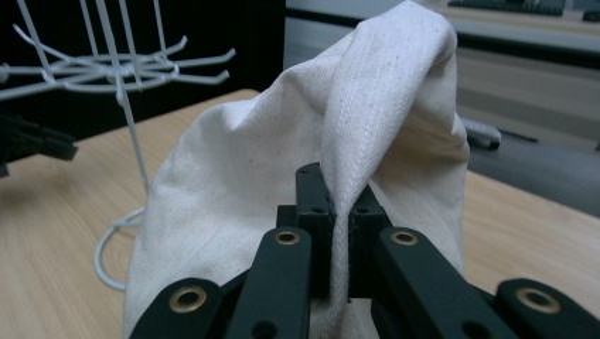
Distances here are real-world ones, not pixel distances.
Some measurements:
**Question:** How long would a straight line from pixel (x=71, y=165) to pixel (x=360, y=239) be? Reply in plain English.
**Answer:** Pixel (x=71, y=165) and pixel (x=360, y=239) are 0.564 meters apart.

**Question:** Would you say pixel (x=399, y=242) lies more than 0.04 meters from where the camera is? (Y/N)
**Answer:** Y

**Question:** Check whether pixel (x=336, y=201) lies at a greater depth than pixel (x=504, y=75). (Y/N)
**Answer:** N

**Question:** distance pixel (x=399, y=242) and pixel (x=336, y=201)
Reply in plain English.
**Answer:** The estimated distance from pixel (x=336, y=201) to pixel (x=399, y=242) is 0.023 meters.

